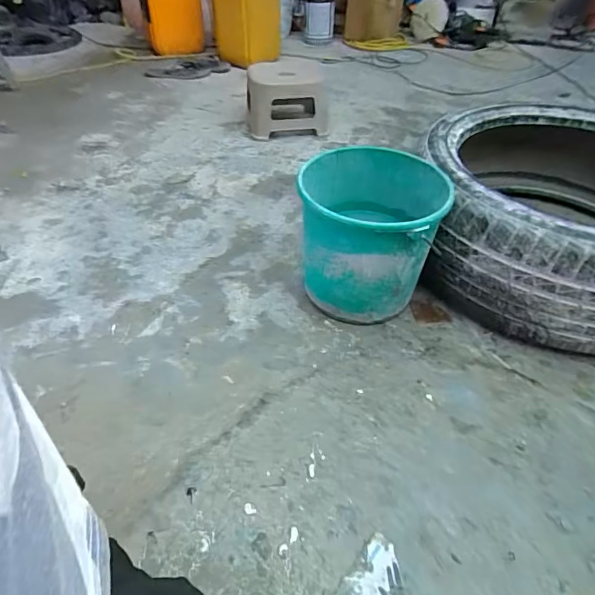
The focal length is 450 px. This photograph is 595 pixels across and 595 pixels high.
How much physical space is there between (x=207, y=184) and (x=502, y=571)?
1104 mm

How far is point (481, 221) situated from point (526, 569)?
0.53m

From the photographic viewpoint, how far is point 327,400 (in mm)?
772

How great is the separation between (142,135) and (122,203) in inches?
16.43

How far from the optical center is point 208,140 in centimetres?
149.6

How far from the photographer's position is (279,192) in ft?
4.15

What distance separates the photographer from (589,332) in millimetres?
769

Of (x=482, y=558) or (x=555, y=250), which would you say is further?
(x=555, y=250)

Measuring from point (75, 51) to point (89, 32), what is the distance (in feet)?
0.70

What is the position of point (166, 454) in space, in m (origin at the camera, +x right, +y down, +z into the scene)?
(-0.204, 0.243, 0.694)

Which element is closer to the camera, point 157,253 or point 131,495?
point 131,495

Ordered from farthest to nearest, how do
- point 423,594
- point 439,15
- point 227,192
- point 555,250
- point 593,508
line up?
1. point 439,15
2. point 227,192
3. point 555,250
4. point 593,508
5. point 423,594

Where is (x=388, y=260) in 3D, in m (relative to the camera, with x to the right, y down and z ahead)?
(0.154, -0.062, 0.760)

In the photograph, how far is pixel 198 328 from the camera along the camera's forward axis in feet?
2.90

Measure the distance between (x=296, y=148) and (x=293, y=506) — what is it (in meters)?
1.16

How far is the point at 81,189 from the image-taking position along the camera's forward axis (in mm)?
1255

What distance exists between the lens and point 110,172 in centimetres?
132.4

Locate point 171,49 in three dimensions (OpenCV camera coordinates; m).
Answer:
(-0.592, -1.159, 2.088)

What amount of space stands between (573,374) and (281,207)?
779 millimetres

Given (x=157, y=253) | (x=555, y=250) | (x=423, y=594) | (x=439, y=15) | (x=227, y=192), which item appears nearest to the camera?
(x=423, y=594)

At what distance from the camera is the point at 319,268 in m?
0.82

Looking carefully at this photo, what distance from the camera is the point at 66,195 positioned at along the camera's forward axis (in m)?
1.24

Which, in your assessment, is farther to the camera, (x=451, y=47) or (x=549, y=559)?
(x=451, y=47)
